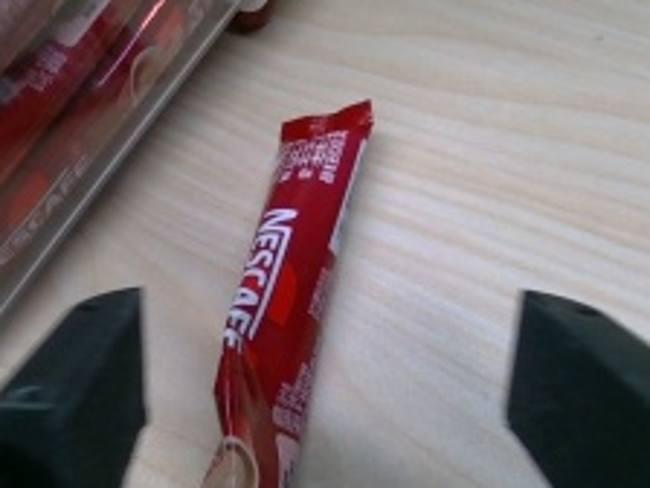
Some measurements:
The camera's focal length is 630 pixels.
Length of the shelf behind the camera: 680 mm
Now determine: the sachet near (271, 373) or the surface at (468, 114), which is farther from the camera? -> The surface at (468, 114)
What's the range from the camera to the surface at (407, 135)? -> About 17.7 cm
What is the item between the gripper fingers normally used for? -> It holds a single portion of instant coffee for making a drink.
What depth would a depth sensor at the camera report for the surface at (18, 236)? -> About 13.1 cm
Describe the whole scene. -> A red Nescafe stick lies on a light wood-grain surface, with dark gripper fingers visible at the lower left and right. In the upper left corner, more red packaging can be seen in or behind a clear container with a greyish edge.
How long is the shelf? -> 680 mm
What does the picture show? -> A red Nescafe stick sachet lies on a pale wood-grain surface between two dark gripper fingers.
